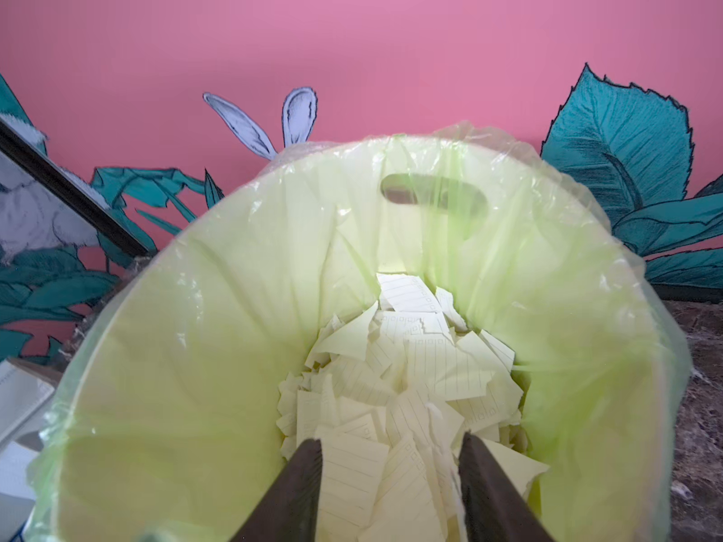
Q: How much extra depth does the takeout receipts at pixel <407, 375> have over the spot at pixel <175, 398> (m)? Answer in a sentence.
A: The depth gap between the spot at pixel <175, 398> and the farther takeout receipts at pixel <407, 375> is 0.090 m.
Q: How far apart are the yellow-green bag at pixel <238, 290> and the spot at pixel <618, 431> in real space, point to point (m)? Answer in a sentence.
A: The straight-line distance between the yellow-green bag at pixel <238, 290> and the spot at pixel <618, 431> is 0.243 m.
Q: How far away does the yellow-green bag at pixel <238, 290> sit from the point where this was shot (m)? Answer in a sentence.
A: Looking through the camera, the yellow-green bag at pixel <238, 290> is about 0.249 m away.
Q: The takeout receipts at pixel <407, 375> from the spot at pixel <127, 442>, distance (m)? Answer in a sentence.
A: The 3D distance between the takeout receipts at pixel <407, 375> and the spot at pixel <127, 442> comes to 0.206 m.
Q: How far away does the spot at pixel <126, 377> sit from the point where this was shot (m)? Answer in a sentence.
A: The spot at pixel <126, 377> is at a depth of 0.173 m.
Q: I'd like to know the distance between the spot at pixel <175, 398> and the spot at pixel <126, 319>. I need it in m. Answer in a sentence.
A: A straight line from the spot at pixel <175, 398> to the spot at pixel <126, 319> would be 0.053 m long.
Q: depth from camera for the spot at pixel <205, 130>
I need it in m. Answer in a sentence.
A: The depth at the spot at pixel <205, 130> is 0.477 m.
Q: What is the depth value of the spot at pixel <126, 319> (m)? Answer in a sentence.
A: The spot at pixel <126, 319> has a depth from the camera of 0.184 m.
